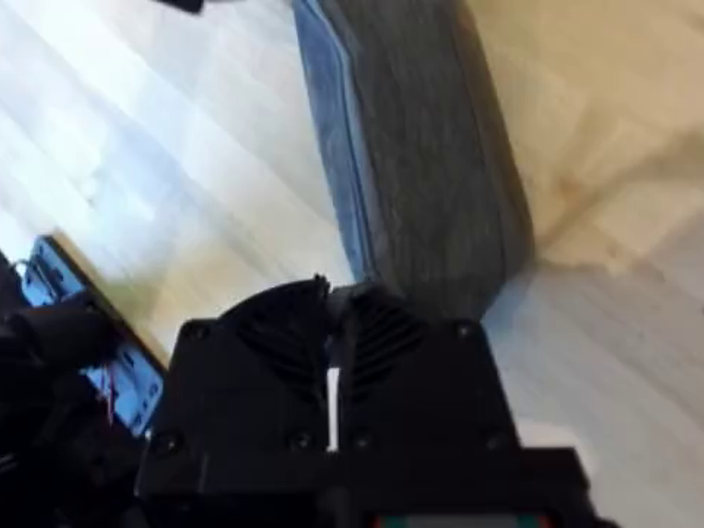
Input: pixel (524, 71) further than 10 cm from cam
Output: yes
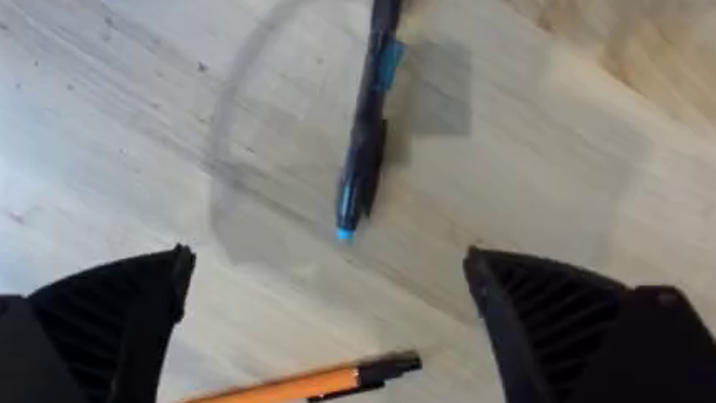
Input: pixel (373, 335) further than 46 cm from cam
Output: no
